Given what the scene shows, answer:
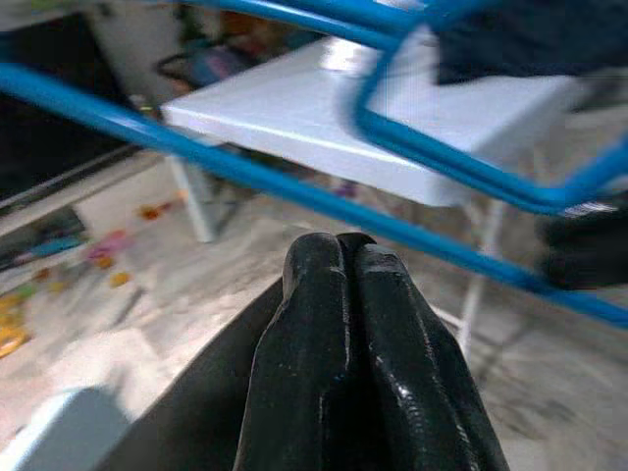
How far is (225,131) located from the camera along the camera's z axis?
70.7cm

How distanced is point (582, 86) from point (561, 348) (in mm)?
717

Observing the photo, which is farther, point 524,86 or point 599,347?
point 599,347

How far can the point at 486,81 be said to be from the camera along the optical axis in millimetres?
451

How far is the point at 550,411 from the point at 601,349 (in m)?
0.201

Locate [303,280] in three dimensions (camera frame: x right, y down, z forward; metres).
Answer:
(-0.003, 0.008, 0.071)

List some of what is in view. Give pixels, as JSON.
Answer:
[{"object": "hanger", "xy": [227, 163]}]

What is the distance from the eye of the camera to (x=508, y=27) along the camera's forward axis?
17.01 inches

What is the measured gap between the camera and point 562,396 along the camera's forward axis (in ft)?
2.758

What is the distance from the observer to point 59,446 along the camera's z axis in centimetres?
32.7

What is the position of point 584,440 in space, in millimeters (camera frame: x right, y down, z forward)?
(522, 405, 783)

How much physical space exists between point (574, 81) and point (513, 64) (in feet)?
0.223

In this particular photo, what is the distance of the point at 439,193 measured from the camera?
0.380 meters

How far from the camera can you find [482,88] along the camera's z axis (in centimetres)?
43.8

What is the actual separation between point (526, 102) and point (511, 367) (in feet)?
2.384

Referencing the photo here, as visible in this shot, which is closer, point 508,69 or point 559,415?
point 508,69

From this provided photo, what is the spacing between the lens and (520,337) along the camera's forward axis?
3.171 ft

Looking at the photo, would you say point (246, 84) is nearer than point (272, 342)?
No
